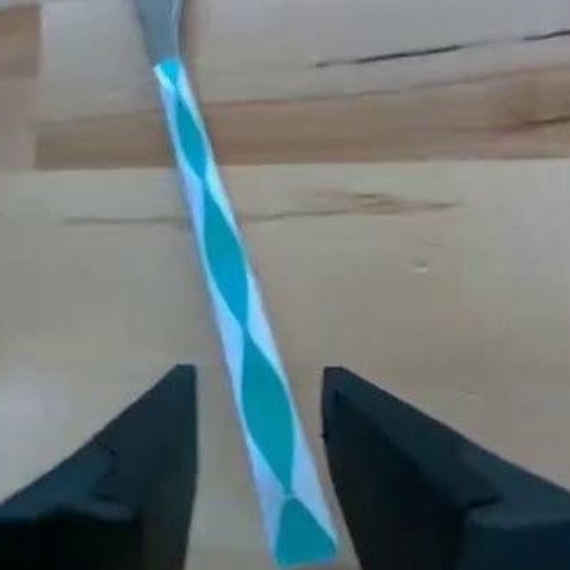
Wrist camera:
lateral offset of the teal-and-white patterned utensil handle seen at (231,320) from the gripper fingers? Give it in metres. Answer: left: 0.005 metres
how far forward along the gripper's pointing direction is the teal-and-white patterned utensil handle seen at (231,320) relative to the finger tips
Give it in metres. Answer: 0.025 metres
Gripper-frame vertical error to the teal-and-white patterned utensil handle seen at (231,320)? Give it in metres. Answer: up: 0.004 metres
